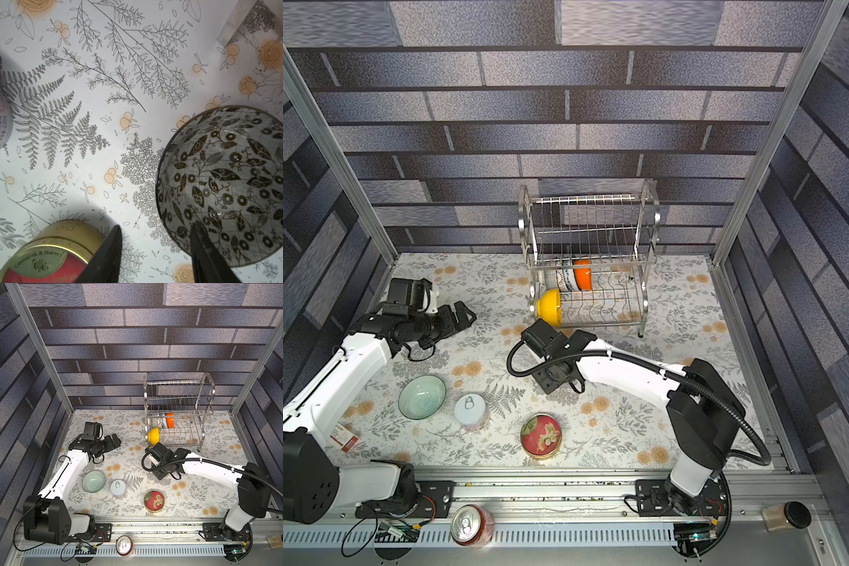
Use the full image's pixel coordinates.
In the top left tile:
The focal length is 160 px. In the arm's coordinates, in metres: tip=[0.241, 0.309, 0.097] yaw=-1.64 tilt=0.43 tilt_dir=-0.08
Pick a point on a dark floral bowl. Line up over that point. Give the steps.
Dark floral bowl: pixel (232, 183)
Spot straight below the gripper: (155, 213)
Gap right in the image ≈ 0.081 m
Gap up in the image ≈ 0.010 m
Image right, in the arm's axes = (cos(yaw), sin(yaw)) = (cos(-1.64), sin(-1.64)) = (-0.069, -0.998)
Image up, in the arm's axes = (-sin(yaw), cos(yaw)) = (0.998, -0.069)
Move = gap right × image right + gap up × image up = 0.081 × (-0.069, -0.998) + 0.010 × (0.998, -0.069) = (0.004, -0.082) m
New position = tip + move = (0.241, 0.309) + (0.004, -0.082) = (0.245, 0.227) m
Length of the move = √(0.004² + (-0.082)²) = 0.082 m
Lined up before moving (within 0.02 m)? 0.082 ≥ 0.02, so no
